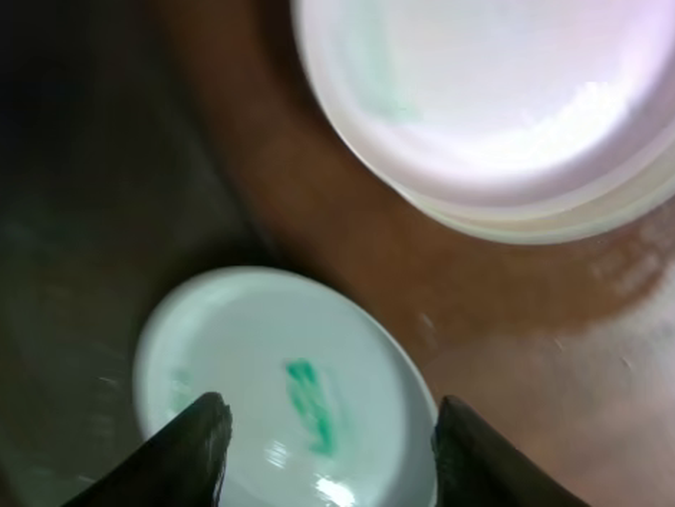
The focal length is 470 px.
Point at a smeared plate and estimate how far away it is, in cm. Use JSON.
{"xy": [256, 336], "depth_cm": 27.2}
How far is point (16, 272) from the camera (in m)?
0.322
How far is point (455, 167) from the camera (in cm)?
24.7
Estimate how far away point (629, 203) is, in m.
0.231
